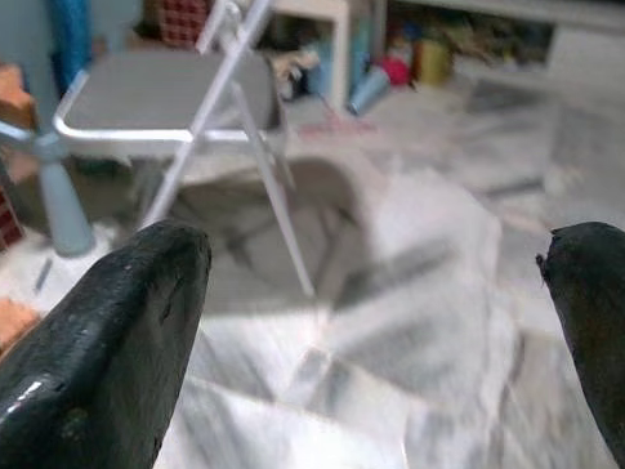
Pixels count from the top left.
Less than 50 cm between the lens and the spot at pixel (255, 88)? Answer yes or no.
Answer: no
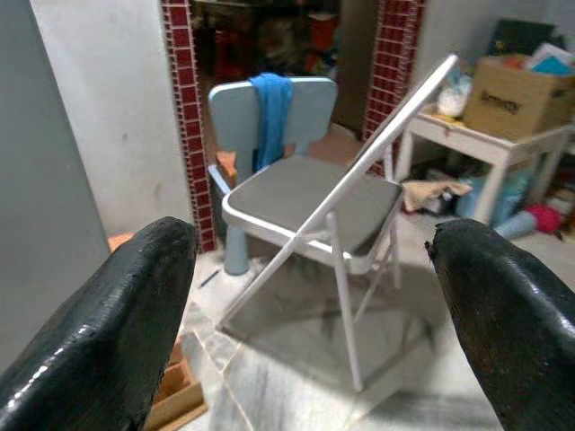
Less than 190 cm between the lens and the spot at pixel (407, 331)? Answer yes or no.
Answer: yes
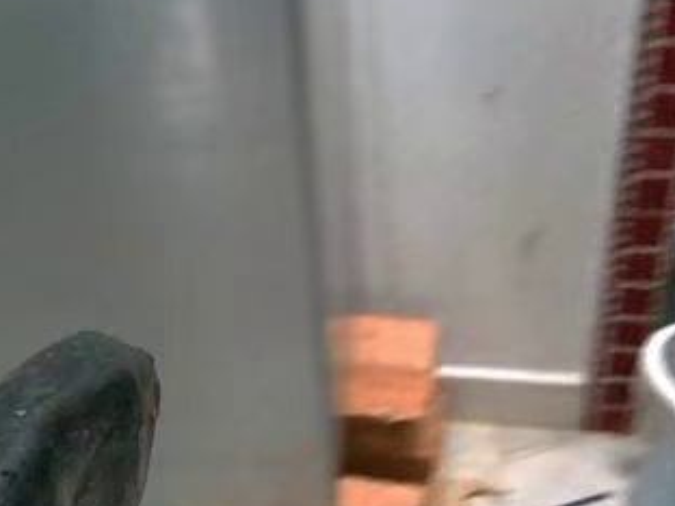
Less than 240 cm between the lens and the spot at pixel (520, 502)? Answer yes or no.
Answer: yes
